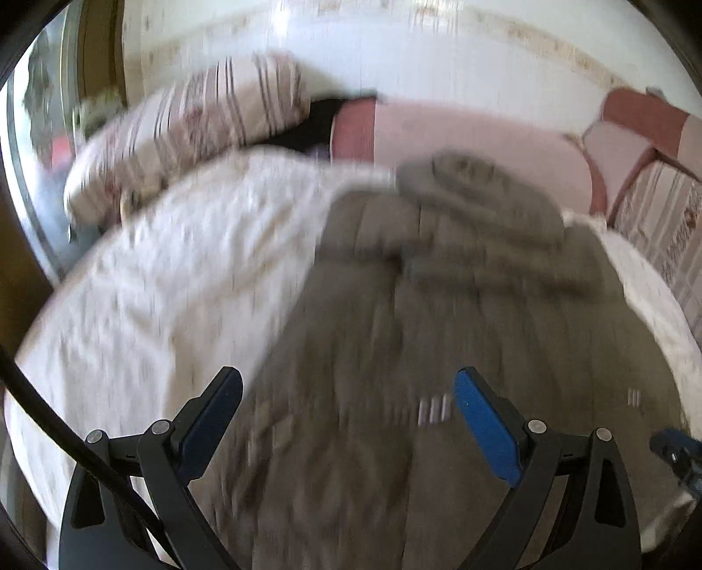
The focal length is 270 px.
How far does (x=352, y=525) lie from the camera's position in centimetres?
11.6

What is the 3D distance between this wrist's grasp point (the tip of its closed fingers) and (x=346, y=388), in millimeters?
73

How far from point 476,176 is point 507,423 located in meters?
0.412

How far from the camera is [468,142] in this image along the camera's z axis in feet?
1.690

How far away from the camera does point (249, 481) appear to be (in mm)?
135

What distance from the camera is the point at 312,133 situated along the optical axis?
608 mm

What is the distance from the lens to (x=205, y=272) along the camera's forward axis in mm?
326

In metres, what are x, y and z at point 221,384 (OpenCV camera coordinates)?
(-0.049, 0.035, 0.092)

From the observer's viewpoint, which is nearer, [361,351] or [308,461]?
[308,461]

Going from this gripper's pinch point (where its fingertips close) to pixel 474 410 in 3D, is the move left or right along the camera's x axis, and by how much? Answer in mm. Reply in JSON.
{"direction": "right", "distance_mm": 47}

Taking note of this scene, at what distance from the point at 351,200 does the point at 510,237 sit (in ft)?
0.733

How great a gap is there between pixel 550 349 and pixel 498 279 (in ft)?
0.337

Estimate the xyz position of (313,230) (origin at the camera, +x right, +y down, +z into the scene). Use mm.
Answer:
(-57, -100, 415)

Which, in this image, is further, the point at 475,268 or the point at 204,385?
the point at 475,268

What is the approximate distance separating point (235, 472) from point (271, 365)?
91 millimetres

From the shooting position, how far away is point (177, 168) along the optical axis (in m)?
0.513

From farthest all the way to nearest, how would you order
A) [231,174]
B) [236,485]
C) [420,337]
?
[231,174], [420,337], [236,485]

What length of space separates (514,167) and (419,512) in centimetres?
69.0

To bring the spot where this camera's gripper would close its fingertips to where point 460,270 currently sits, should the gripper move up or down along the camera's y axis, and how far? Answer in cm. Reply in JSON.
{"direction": "up", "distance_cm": 6.1}

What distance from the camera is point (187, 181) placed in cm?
51.0

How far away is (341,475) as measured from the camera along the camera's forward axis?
14.2 cm

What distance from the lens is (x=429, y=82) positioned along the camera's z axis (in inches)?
24.90

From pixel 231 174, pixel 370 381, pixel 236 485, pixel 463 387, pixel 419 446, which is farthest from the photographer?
pixel 231 174

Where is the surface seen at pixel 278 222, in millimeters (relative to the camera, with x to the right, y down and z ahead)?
(-117, -119, 428)

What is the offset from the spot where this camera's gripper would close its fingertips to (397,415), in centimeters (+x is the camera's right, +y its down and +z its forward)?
(3.5, 5.3, 5.0)

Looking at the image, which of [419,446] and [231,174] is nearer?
[419,446]

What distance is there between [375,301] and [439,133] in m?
0.495
